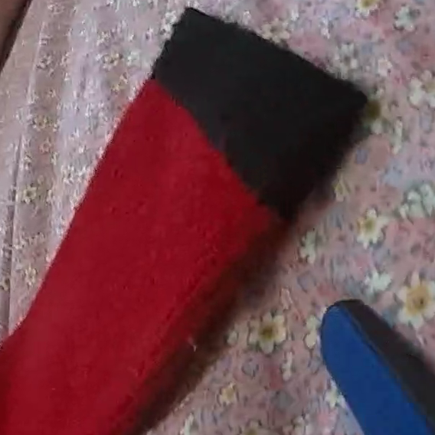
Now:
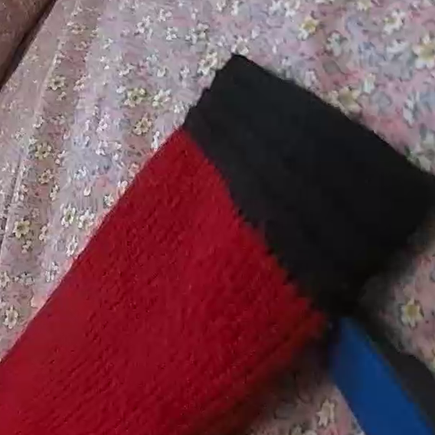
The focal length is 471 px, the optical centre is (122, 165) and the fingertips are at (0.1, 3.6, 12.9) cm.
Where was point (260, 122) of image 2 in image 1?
[211, 61]
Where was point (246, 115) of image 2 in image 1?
[201, 57]
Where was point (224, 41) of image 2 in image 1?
out of view
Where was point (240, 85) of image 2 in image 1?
[194, 33]
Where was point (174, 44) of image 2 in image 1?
[140, 9]
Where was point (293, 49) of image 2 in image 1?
out of view
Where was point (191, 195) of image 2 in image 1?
[163, 133]
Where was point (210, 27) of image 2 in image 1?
out of view
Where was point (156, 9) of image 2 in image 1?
out of view
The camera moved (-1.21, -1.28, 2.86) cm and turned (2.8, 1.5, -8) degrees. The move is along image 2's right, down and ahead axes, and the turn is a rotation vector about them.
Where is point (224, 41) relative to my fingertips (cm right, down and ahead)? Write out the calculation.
Same point in image 1: out of view, so can't triangulate
Estimated depth ≈ 19.0 cm
Right of the camera ≈ 4.3 cm
Down from the camera ≈ -5.2 cm
From the fingertips = (right, down, depth) − fingertips = (4.3, -5.2, 19.0) − (0.1, 3.6, 12.9) = (4.2, -8.8, 6.1) cm
Would the fingertips close on that exact spot? no
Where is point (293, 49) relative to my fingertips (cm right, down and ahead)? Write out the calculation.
Same point in image 1: out of view, so can't triangulate
Estimated depth ≈ 15.1 cm
Right of the camera ≈ 5.9 cm
Down from the camera ≈ -4.0 cm
From the fingertips = (right, down, depth) − fingertips = (5.9, -4.0, 15.1) − (0.1, 3.6, 12.9) = (5.8, -7.6, 2.2) cm
Would the fingertips close on that exact spot? no
